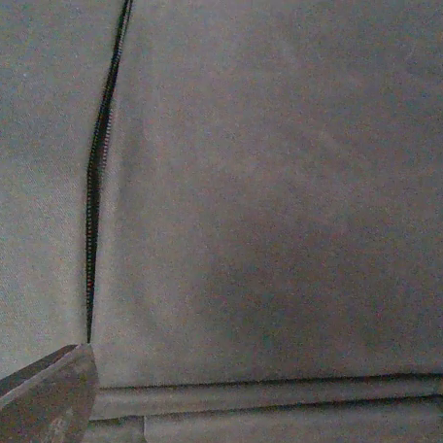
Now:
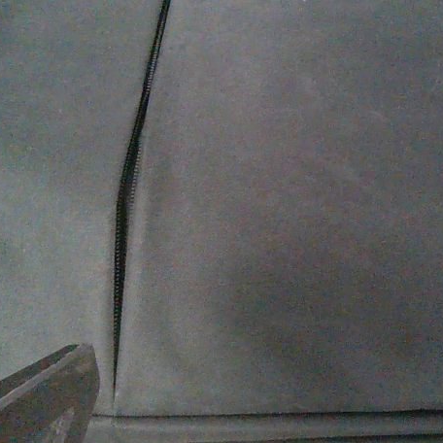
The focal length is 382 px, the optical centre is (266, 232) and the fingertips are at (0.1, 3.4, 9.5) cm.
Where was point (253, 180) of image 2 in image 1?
[229, 146]
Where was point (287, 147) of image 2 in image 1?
[263, 113]
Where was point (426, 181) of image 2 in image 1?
[405, 146]
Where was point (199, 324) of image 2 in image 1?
[175, 293]
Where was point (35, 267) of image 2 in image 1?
[1, 236]
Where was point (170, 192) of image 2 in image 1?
[143, 159]
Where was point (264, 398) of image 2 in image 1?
[243, 366]
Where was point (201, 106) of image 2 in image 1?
[175, 70]
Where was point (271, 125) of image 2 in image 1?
[247, 91]
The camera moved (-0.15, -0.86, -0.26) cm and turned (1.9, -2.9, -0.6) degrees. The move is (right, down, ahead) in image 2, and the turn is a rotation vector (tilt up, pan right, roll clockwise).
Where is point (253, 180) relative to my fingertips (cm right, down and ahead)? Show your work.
Match in image 1: (229, 146)
Lens distortion: small
Corrected for the turn = (229, 146) rotated by (-1.9, 2.9, 0.6) degrees = (249, 159)
Parallax in y = 159 - 180 = -21 px
Pixels from centre = 159 - 232 = -73 px
Depth = (focal length × move down - pixels from centre × move ahead) / parallax = (382 × (-0.86) - (-73) × (-0.26)) / (-21) = (-328.52 - 18.98) / (-21) = -347.5 / (-21) = 16.5 cm
Right of the camera = (x - centre x) × depth / focal length = (253 - 266) × 16.5 / 382 = -0.6 cm
Down from the camera = (y - centre y) × depth / focal length = (180 - 232) × 16.5 / 382 = -2.2 cm
Offset = (right, down, depth) - fingertips = (-0.6, -2.2, 16.5) - (0.1, 3.4, 9.5) = (-0.7, -5.6, 7.0) cm
Is that point where the fingertips would close? no
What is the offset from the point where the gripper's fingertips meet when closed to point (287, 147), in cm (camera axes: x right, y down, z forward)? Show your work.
Match in image 1: (263, 113)
Lens distortion: small
Corrected for the turn = (263, 113) rotated by (-1.9, 2.9, 0.6) degrees = (283, 127)
Parallax in y = 127 - 147 = -20 px
Pixels from centre = 127 - 232 = -105 px
Depth = (focal length × move down - pixels from centre × move ahead) / parallax = (382 × (-0.86) - (-105) × (-0.26)) / (-20) = (-328.52 - 27.3) / (-20) = -355.82 / (-20) = 17.8 cm
Right of the camera = (x - centre x) × depth / focal length = (287 - 266) × 17.8 / 382 = 1.0 cm
Down from the camera = (y - centre y) × depth / focal length = (147 - 232) × 17.8 / 382 = -4.0 cm
Offset = (right, down, depth) - fingertips = (1.0, -4.0, 17.8) - (0.1, 3.4, 9.5) = (0.9, -7.4, 8.3) cm
Is that point where the fingertips would close? no
